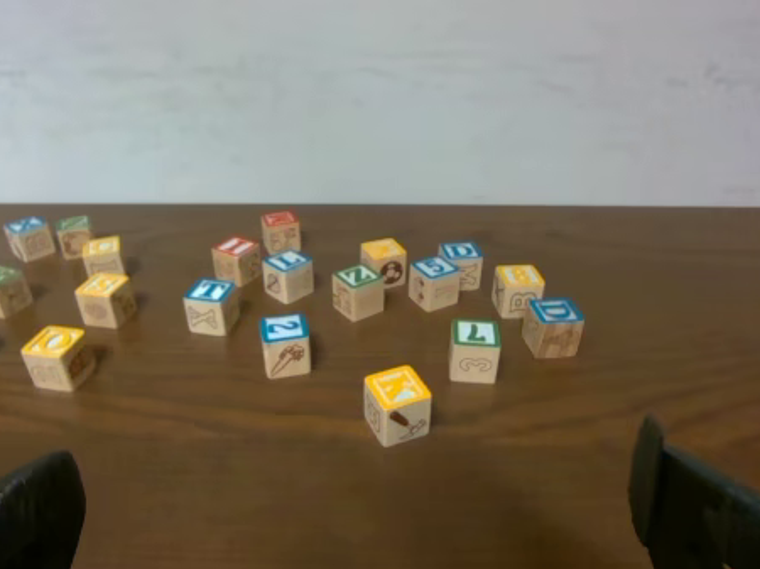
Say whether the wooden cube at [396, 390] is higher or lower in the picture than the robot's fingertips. higher
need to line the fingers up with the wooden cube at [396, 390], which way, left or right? right
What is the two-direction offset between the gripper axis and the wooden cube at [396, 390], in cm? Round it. right: 2; down: 10
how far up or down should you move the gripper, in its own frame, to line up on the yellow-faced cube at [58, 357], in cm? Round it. down: 10
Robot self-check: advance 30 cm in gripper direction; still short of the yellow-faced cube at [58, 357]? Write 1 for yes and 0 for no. 0
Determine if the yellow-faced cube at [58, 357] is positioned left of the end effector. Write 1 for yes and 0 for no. 1
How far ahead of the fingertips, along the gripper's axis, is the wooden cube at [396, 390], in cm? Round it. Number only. 19
